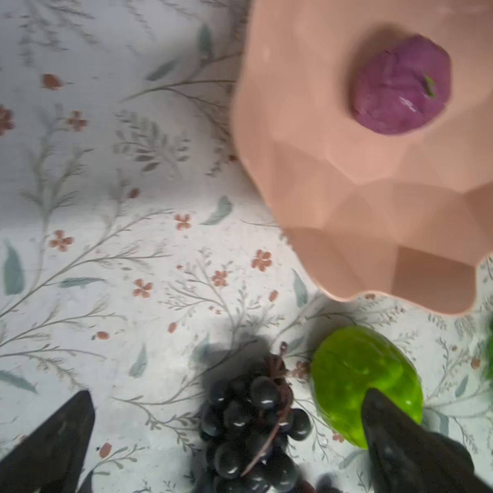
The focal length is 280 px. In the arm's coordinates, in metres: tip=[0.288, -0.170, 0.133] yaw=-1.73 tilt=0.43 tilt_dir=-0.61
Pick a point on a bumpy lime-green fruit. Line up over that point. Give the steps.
Bumpy lime-green fruit: at (358, 362)
Going straight down, the gripper lands at: (191, 305)
Gap right in the image ≈ 0.110 m
Gap up in the image ≈ -0.031 m
Image right, in the arm's axes = (cos(yaw), sin(yaw)) = (cos(-1.73), sin(-1.73)) = (-0.159, -0.987)
Image up, in the arm's axes = (-sin(yaw), cos(yaw)) = (0.987, -0.159)
Move = gap right × image right + gap up × image up = 0.110 × (-0.159, -0.987) + (-0.031) × (0.987, -0.159) = (-0.048, -0.104) m
Target = tip + move = (0.288, -0.170) + (-0.048, -0.104) = (0.240, -0.274) m
Distance to move = √((-0.048)² + (-0.104)²) = 0.115 m
Lined up before moving (within 0.02 m)? 0.115 ≥ 0.02, so no
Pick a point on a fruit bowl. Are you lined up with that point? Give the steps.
Fruit bowl: at (394, 211)
Going straight down, the gripper lands at: (191, 305)
Gap right in the image ≈ 0.161 m
Gap up in the image ≈ 0.067 m
Image right, in the arm's axes = (cos(yaw), sin(yaw)) = (cos(-1.73), sin(-1.73)) = (-0.159, -0.987)
Image up, in the arm's axes = (-sin(yaw), cos(yaw)) = (0.987, -0.159)
Move = gap right × image right + gap up × image up = 0.161 × (-0.159, -0.987) + 0.067 × (0.987, -0.159) = (0.041, -0.170) m
Target = tip + move = (0.288, -0.170) + (0.041, -0.170) = (0.329, -0.340) m
Distance to move = √(0.041² + (-0.170)²) = 0.175 m
Lined up (within 0.02 m)? 0.175 ≥ 0.02, so no
